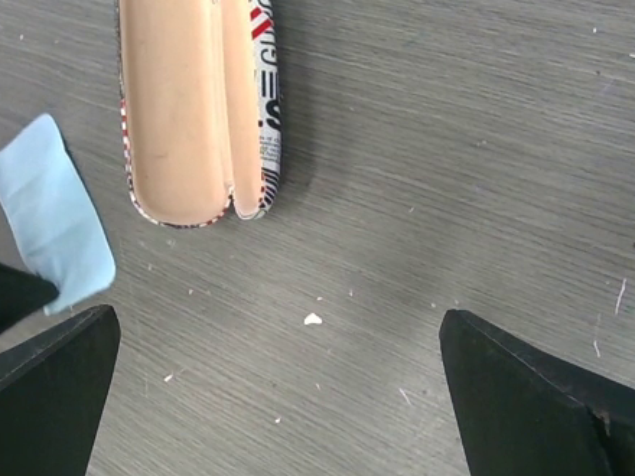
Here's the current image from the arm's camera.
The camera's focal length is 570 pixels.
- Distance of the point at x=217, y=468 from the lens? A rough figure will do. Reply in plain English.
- The point at x=217, y=468 appears at a camera distance of 337 mm.
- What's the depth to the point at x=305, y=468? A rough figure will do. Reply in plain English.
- Measured from the camera, the point at x=305, y=468 is 317 mm away.
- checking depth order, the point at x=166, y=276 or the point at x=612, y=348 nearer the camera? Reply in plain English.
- In the depth comparison of the point at x=166, y=276 and the point at x=612, y=348, the closer one is the point at x=612, y=348.
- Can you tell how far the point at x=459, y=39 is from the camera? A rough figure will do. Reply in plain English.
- The point at x=459, y=39 sits 299 mm from the camera.
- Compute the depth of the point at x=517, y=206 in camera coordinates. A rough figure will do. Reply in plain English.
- In camera coordinates, the point at x=517, y=206 has a depth of 285 mm.
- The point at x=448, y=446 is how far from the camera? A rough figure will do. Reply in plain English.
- The photo places the point at x=448, y=446 at a depth of 290 mm.
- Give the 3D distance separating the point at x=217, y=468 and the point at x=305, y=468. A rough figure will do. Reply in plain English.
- The 3D distance between the point at x=217, y=468 and the point at x=305, y=468 comes to 58 mm.
